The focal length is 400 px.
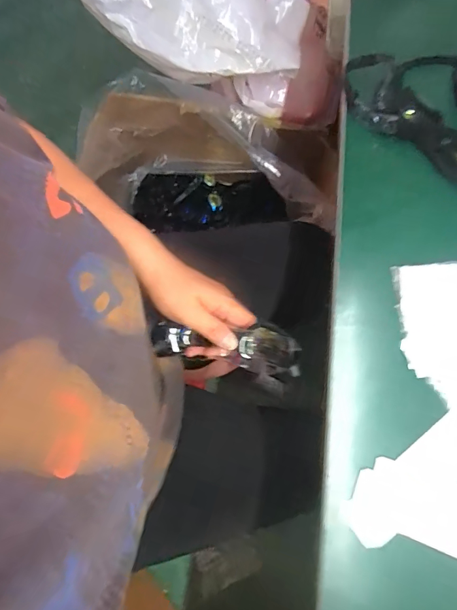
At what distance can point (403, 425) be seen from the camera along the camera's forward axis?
0.344 m

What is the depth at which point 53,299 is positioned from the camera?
0.856 feet

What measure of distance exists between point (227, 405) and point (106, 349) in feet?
1.204

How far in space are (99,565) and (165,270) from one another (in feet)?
0.866

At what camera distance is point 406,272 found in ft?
1.216

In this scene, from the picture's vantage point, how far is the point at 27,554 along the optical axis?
7.25 inches

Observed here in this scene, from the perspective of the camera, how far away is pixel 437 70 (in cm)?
45.0

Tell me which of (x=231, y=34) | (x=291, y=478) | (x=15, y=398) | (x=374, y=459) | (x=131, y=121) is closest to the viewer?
(x=15, y=398)

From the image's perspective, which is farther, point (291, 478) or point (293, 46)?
point (293, 46)

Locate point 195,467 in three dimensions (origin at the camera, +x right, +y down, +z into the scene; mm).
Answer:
(-44, 235, 614)

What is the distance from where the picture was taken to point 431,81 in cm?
44.3

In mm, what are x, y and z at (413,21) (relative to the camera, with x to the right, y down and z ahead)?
(307, -471, 588)

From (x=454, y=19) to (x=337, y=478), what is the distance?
690 mm

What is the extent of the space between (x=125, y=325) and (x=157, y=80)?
2.329 feet

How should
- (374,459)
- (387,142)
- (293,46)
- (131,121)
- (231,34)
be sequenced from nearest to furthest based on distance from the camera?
(374,459) < (387,142) < (231,34) < (293,46) < (131,121)

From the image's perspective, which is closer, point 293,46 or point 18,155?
point 18,155

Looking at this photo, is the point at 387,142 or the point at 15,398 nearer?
the point at 15,398

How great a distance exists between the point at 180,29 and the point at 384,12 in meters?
0.376

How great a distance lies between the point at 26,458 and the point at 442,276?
14.14 inches

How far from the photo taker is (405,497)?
0.328m

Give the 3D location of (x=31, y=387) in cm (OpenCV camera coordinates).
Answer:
(-10.0, 4.1, 22.1)

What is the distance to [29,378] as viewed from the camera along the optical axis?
0.720 ft

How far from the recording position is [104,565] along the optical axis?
0.693 feet
